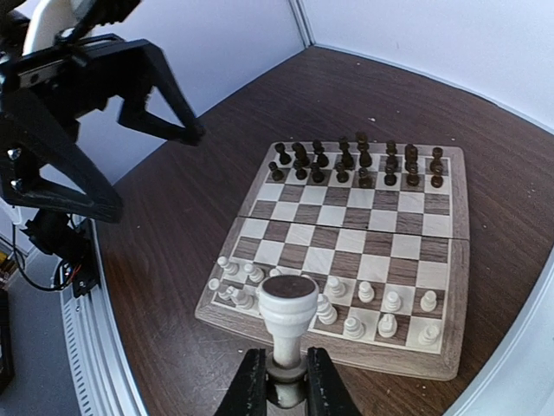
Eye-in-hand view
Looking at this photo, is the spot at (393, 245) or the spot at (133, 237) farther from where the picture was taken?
spot at (133, 237)
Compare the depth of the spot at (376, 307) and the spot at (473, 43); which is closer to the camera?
spot at (376, 307)
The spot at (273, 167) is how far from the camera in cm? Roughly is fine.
40
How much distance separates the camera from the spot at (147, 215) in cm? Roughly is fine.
50
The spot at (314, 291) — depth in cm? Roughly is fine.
8
